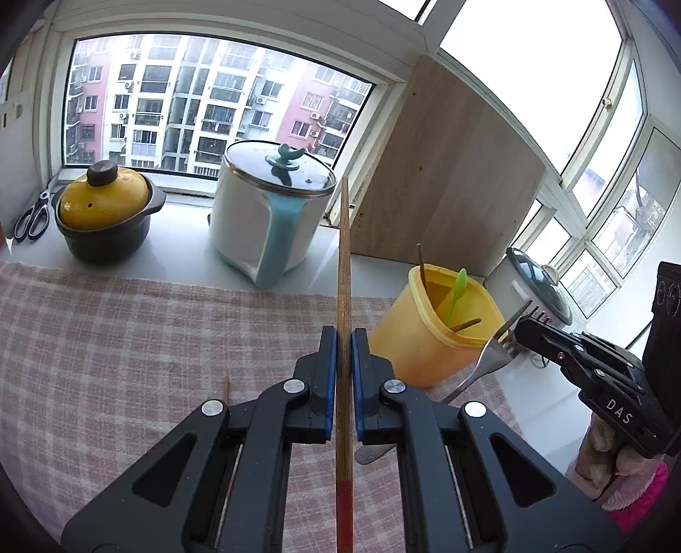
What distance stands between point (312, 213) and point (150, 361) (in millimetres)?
273

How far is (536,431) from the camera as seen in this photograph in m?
0.36

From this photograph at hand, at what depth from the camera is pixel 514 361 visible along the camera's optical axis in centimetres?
50.2

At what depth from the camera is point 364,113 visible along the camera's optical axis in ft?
1.47

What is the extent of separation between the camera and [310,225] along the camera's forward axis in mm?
364

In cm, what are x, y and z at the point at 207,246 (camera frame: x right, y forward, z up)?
(-21.3, 37.7, 3.5)

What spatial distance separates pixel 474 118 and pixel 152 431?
696 millimetres

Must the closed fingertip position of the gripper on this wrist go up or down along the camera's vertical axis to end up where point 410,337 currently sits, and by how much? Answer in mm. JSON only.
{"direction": "down", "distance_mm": 40}

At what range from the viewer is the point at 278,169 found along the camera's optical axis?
322mm

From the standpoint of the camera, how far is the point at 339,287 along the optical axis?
0.14 meters

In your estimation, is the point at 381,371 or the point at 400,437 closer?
the point at 400,437

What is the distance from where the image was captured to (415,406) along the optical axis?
2.70 inches

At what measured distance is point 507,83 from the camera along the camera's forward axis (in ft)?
1.54

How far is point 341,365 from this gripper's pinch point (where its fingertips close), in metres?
0.02

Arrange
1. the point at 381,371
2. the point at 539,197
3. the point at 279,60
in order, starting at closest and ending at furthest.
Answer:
the point at 381,371
the point at 279,60
the point at 539,197

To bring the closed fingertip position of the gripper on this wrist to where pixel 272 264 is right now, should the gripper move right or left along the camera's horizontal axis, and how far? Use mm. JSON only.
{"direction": "left", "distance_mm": 81}

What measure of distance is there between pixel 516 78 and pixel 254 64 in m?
0.68

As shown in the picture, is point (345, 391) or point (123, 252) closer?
point (345, 391)

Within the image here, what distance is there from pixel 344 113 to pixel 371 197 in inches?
7.46

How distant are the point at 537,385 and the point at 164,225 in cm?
87.5

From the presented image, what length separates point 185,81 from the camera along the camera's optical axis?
1.046 feet

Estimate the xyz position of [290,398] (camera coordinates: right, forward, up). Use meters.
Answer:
(-0.016, 0.073, -0.040)

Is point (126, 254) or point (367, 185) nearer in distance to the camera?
point (126, 254)

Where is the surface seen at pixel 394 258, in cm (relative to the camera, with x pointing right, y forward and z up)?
(11.9, 58.0, 2.2)

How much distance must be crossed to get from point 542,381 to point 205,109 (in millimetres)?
988

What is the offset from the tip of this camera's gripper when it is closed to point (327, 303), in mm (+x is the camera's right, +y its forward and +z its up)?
(-20, 266, -18)

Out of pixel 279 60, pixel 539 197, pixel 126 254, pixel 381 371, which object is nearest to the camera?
pixel 381 371
